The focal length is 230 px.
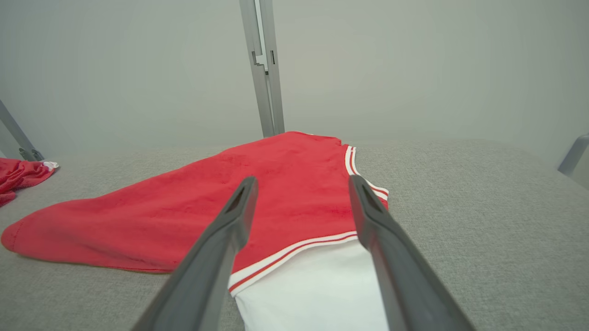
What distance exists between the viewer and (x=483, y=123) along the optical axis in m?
0.656

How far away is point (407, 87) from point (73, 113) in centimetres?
110.4

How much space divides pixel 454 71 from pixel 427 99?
9.0cm

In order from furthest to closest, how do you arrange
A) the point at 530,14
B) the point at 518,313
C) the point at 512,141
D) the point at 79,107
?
the point at 79,107
the point at 512,141
the point at 530,14
the point at 518,313

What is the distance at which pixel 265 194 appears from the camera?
10.98 inches

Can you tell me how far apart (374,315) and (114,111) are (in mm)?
936

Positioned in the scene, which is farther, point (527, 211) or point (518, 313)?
point (527, 211)

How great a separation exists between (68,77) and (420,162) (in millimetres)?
1031

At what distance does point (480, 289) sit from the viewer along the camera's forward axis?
0.613 feet

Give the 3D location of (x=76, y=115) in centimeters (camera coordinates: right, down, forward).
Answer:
(-77.3, -17.7, 77.3)

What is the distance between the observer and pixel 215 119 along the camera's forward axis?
2.419ft

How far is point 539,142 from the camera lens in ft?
2.181

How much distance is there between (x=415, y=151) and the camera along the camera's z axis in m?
0.388

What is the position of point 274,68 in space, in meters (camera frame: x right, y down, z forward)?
(-0.056, -0.273, 0.638)

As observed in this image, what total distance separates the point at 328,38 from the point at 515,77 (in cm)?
50.8

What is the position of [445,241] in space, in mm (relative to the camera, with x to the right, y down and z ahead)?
(152, 77, 228)

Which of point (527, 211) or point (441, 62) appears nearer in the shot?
point (527, 211)

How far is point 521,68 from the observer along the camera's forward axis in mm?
567

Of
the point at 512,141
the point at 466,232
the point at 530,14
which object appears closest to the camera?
the point at 466,232

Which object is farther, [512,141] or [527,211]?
[512,141]

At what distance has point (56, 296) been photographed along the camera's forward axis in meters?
0.205

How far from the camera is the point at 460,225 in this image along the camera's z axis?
24.3 cm

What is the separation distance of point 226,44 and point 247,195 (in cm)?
64.4
